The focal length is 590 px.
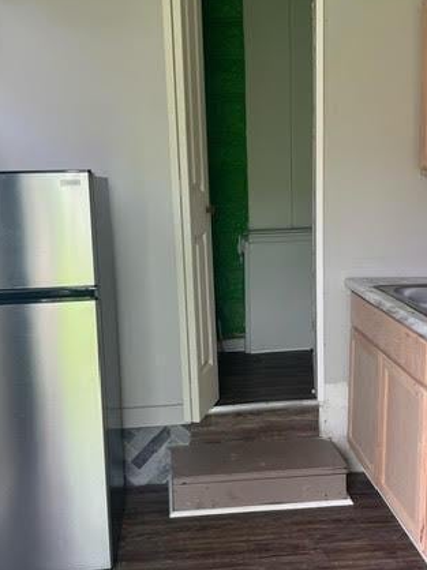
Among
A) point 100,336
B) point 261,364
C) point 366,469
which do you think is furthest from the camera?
point 261,364

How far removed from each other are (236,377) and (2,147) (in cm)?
177

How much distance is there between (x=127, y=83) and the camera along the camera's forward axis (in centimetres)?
264

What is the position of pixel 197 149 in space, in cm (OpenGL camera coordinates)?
(-8, 64, -277)

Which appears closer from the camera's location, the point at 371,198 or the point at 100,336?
the point at 100,336

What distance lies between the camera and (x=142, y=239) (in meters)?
2.73

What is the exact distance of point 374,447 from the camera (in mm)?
2506

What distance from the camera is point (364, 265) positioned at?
2868 millimetres

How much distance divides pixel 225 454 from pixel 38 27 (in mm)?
2105

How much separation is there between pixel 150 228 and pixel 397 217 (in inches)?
46.6

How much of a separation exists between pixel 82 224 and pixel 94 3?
117 centimetres

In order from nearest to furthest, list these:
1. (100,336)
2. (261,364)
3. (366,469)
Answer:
1. (100,336)
2. (366,469)
3. (261,364)

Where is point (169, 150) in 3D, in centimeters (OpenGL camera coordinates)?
(-20, 61, -268)

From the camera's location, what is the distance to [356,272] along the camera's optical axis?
9.40ft

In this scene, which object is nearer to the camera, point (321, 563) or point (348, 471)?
point (321, 563)

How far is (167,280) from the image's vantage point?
109 inches

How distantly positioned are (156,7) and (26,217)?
47.8 inches

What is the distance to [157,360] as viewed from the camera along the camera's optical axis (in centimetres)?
284

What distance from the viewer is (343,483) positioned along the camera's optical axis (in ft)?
8.73

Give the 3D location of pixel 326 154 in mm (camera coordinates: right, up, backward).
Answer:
(533, 615, -2777)

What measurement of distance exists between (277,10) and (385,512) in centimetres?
306

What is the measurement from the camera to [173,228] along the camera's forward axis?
8.95ft
